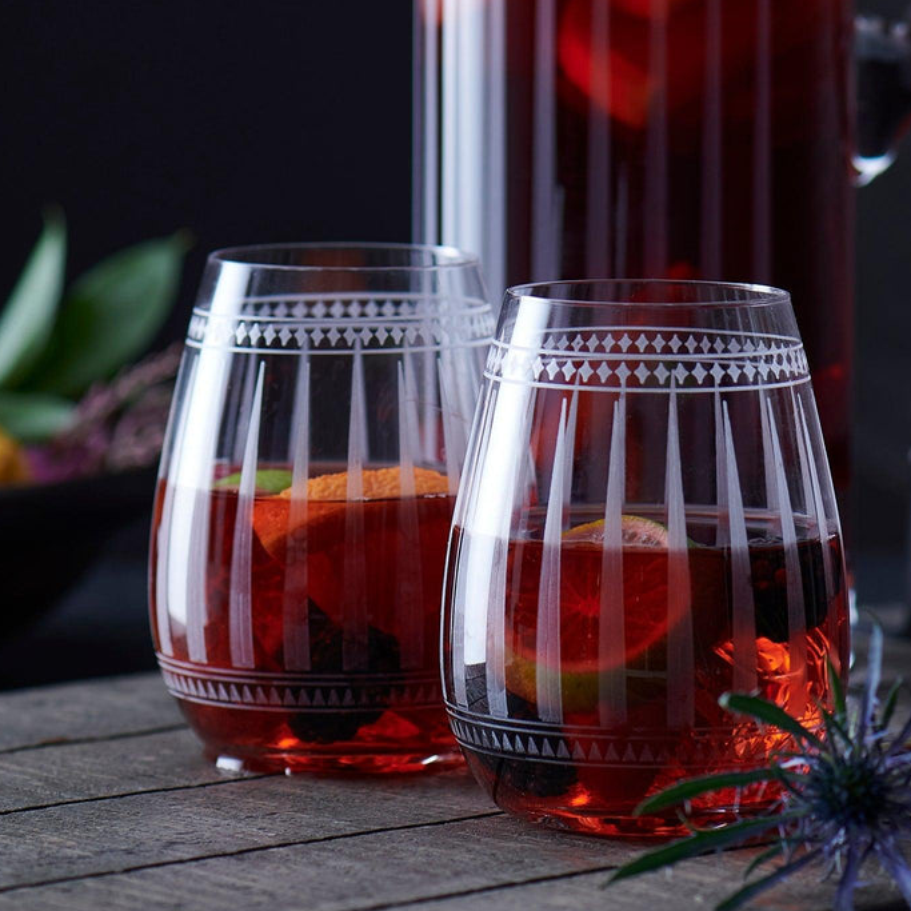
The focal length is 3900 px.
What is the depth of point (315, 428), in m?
0.895
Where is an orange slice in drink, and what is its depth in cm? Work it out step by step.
Pixel: (334, 502)
Opposite edges: (254, 526), (443, 474)
Size in the image = √((443 - 254)² + (526 - 474)²) = 196 px
Actual size ≈ 4.5 cm
Depth = focal length × actual size / size in the image = 3900 × 4.5 / 196 = 89.5 cm
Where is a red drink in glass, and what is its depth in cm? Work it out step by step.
Pixel: (656, 668)
Opposite edges: (475, 771), (843, 563)
Size in the image = √((843 - 475)² + (771 - 563)²) = 423 px
Actual size ≈ 8.9 cm
Depth = focal length × actual size / size in the image = 3900 × 8.9 / 423 = 82.1 cm
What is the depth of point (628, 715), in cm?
81.8
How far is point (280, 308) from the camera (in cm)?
90.3
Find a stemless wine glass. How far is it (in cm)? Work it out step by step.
Pixel: (639, 548)
Opposite edges: (606, 831), (672, 284)
Size in the image = √((672 - 606)² + (831 - 284)²) = 551 px
Actual size ≈ 11.7 cm
Depth = focal length × actual size / size in the image = 3900 × 11.7 / 551 = 82.8 cm
